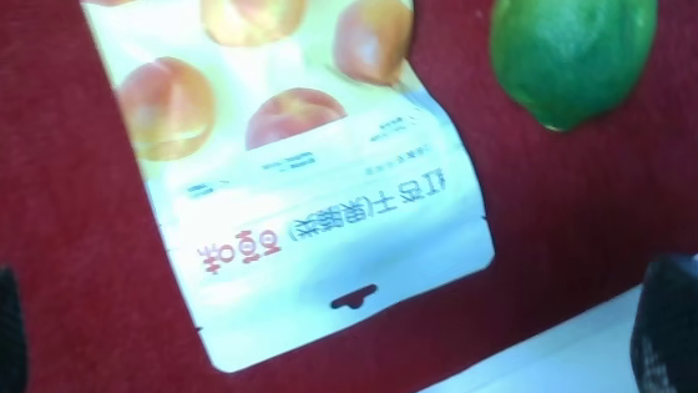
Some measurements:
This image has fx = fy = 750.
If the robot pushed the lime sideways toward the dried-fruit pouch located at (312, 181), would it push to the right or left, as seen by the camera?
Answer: left
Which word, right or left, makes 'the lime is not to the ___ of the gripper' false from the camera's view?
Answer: right
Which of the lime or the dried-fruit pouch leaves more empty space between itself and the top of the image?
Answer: the dried-fruit pouch
